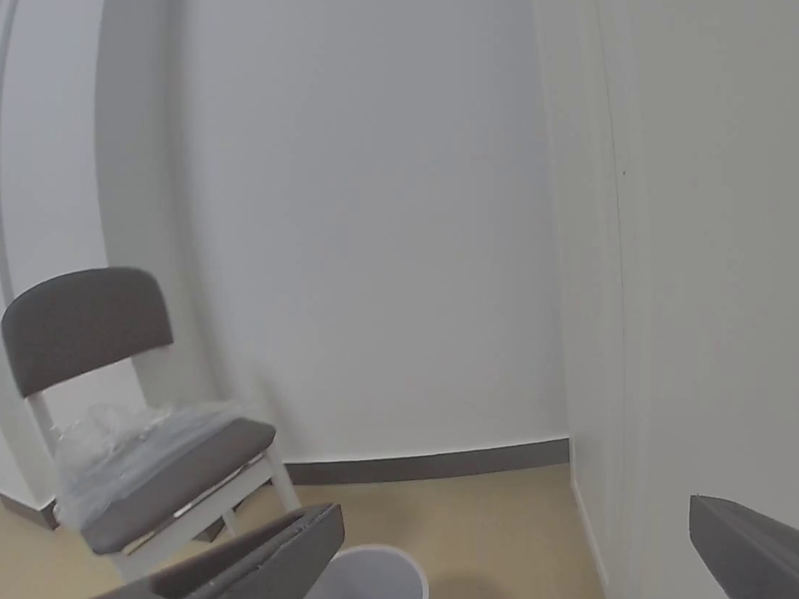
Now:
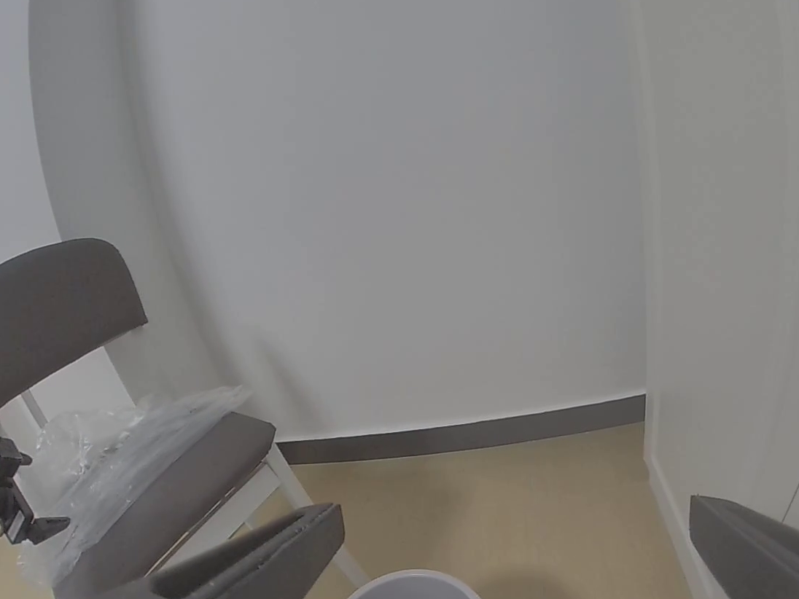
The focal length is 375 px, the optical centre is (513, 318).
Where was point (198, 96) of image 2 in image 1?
[230, 165]
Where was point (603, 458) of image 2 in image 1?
[542, 489]
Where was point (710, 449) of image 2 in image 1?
[595, 459]
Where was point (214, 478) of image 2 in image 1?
[229, 459]
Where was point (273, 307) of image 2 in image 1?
[274, 343]
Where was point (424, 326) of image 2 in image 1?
[397, 369]
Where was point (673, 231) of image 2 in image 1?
[572, 302]
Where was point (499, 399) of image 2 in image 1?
[455, 435]
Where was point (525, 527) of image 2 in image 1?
[470, 540]
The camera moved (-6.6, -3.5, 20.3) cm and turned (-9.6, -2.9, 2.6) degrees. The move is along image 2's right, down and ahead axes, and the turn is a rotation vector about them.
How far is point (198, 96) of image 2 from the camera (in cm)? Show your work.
In image 1: (230, 165)
Lens distortion: too large to triangulate
Estimated depth ≈ 58.6 cm
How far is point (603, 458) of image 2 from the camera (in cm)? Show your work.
In image 1: (542, 489)
Lens distortion: too large to triangulate
Estimated depth ≈ 88.6 cm
